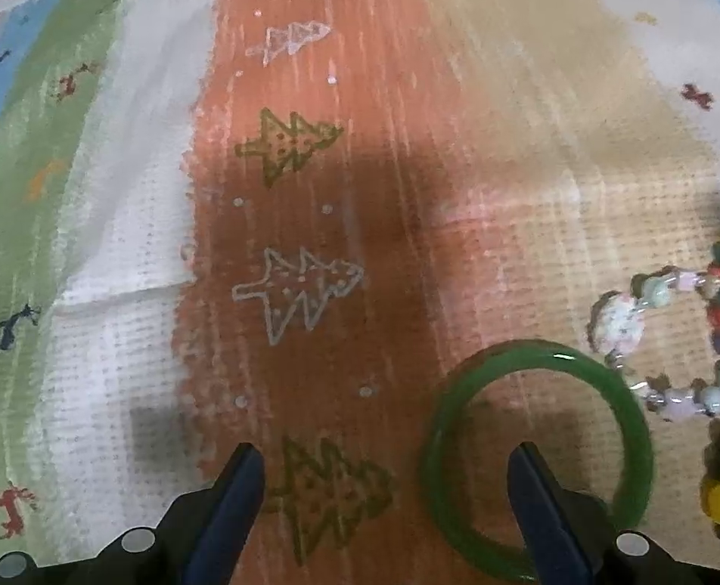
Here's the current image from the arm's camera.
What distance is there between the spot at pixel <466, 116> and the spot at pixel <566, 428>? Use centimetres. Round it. ~12 cm
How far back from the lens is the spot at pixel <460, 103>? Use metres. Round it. ~0.17 m
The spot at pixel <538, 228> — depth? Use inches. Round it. ~6 in
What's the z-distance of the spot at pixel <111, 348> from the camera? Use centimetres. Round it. ~15 cm
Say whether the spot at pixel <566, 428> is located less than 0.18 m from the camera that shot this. yep
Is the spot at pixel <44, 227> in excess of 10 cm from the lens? yep
